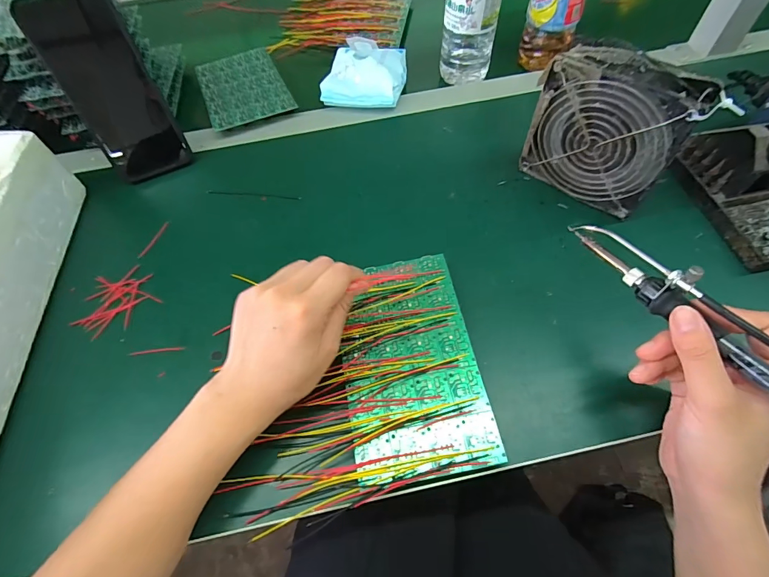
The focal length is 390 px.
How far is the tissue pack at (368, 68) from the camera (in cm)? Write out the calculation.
Edges: (320, 82), (405, 82)
Actual span: about 10.5 cm
Span in pixels = 405 - 320 = 85 px
Distance from the camera = focal length * actual span / span in pixels = 390 * 10.5 / 85 = 48.2 cm
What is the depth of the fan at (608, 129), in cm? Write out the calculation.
Edges: (541, 76), (690, 134)
Actual span: about 14.2 cm
Span in pixels = sqrt((690 - 541)^2 + (134 - 76)^2) = 160 px
Distance from the camera = focal length * actual span / span in pixels = 390 * 14.2 / 160 = 34.6 cm
